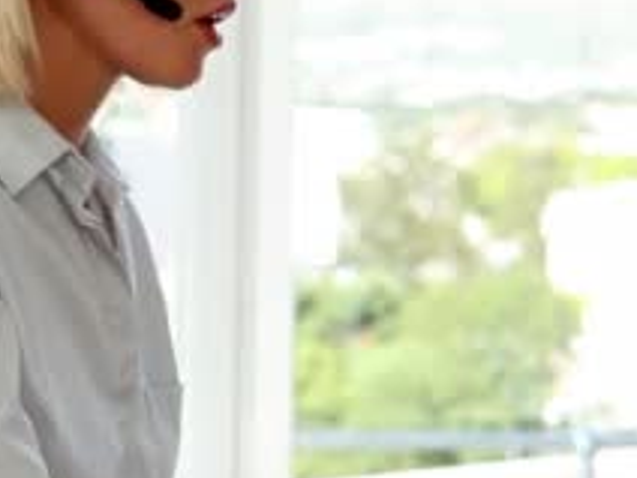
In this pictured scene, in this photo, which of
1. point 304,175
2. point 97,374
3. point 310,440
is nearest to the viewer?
point 97,374

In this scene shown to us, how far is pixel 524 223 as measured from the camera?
4.51 meters

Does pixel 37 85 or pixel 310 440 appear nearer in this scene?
pixel 37 85

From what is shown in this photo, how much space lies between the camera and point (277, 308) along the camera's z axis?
8.68ft

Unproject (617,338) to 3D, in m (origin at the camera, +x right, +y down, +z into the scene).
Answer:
(0.63, 0.21, 4.32)

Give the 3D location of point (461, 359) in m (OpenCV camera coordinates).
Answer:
(0.31, 0.26, 4.50)

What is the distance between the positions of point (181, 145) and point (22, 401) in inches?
56.8

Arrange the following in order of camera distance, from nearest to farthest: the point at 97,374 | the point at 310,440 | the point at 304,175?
1. the point at 97,374
2. the point at 304,175
3. the point at 310,440

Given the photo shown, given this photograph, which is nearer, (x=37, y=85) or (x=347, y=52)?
(x=37, y=85)

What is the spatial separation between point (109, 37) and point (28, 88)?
7 cm

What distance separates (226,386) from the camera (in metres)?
2.63

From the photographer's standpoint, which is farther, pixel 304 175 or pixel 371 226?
pixel 371 226

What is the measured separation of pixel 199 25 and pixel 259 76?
128 cm

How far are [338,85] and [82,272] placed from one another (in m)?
3.02

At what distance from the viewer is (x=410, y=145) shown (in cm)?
442

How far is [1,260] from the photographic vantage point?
3.92 feet

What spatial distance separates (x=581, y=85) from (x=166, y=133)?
6.59 ft

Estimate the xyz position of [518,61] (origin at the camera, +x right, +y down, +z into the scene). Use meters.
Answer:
(0.43, -0.38, 4.46)

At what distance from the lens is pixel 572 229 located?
14.6 ft

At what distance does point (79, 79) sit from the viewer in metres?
1.37

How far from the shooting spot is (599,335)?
433cm

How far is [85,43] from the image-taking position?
53.5 inches

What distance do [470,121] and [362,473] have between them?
837 mm
